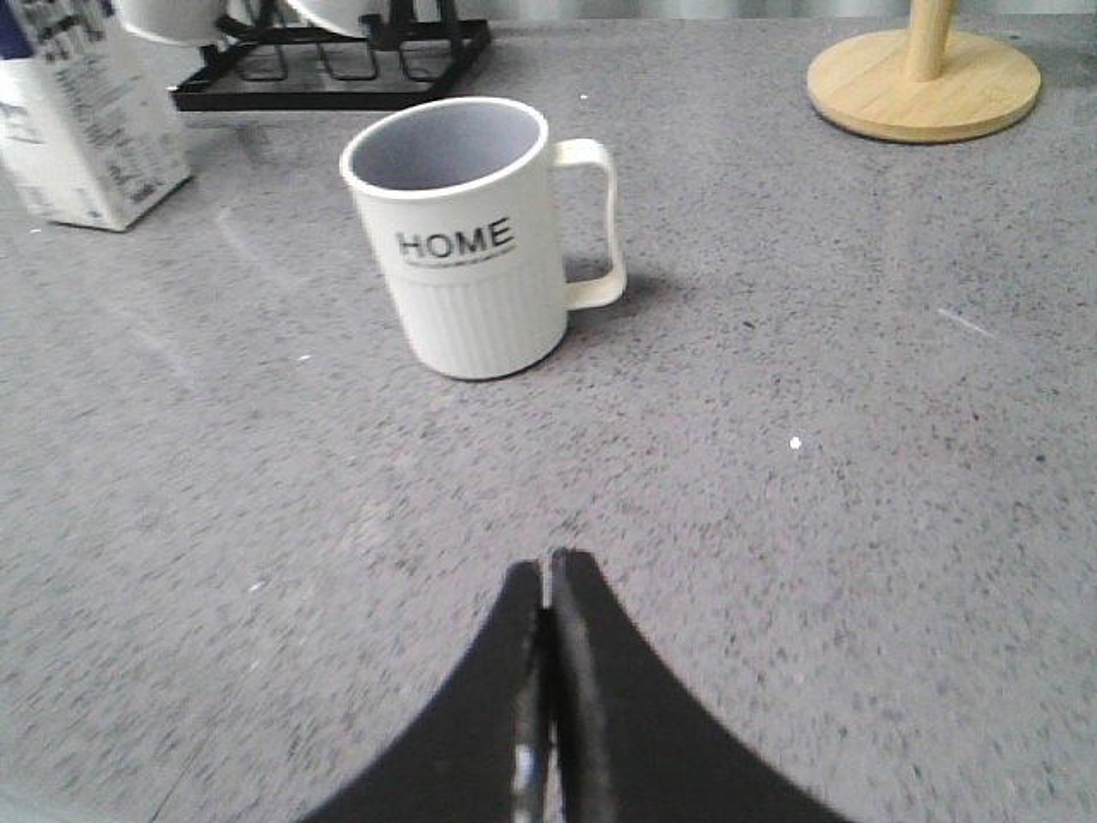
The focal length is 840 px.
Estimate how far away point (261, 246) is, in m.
0.476
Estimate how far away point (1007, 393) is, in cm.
30.9
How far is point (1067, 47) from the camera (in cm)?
50.7
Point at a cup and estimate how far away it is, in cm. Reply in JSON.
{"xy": [473, 204], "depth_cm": 28.7}
